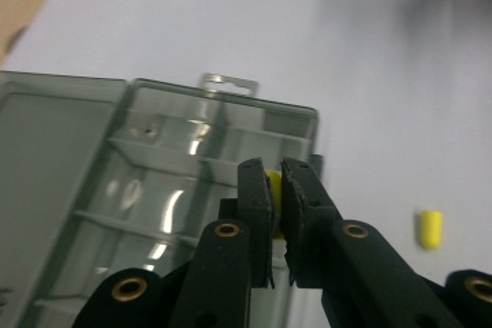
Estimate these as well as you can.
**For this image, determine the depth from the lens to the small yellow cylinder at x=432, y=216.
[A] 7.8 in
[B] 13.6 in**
[A] 7.8 in

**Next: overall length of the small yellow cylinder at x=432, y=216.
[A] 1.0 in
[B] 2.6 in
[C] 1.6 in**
[A] 1.0 in

